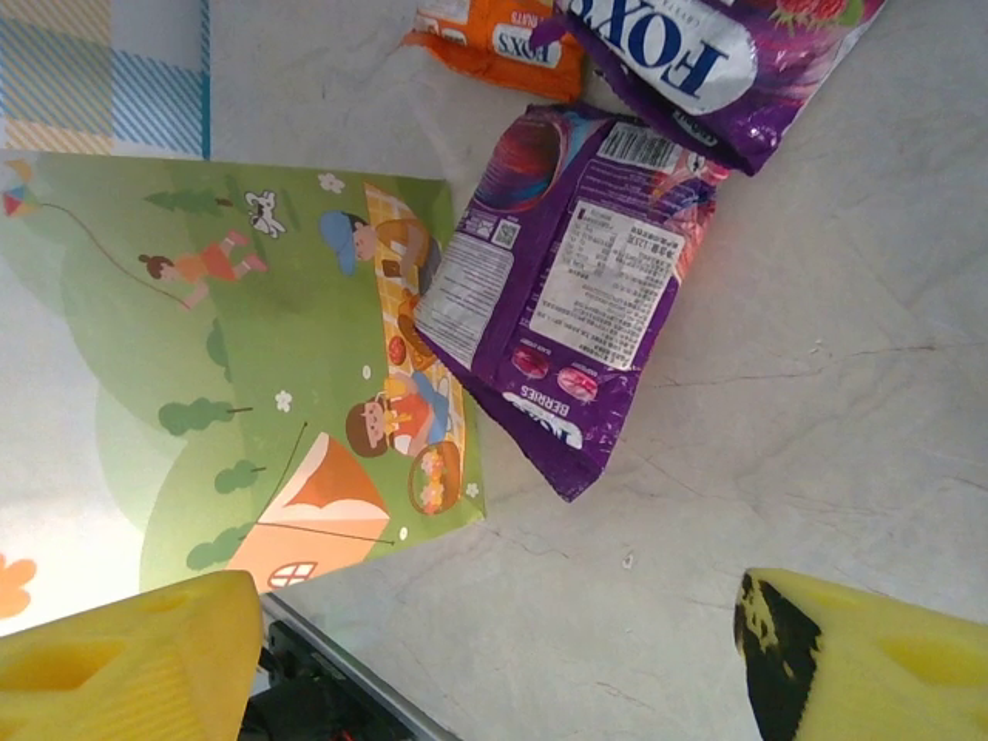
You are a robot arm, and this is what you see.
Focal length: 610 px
Measuring x from the photo's centre, increasing to the left, is the pink-purple packet seen at (726,64)'s horizontal error positive or negative?
a. positive b. negative
b
In a top-to-bottom list of what's in the photo, would the small purple packet seen at (579,295) be placed after the pink-purple packet seen at (726,64)?
a. yes b. no
a
Which is nearer to bumping into the top border of the picture: the small purple packet seen at (579,295) or the pink-purple packet seen at (726,64)?
a. the pink-purple packet b. the small purple packet
a
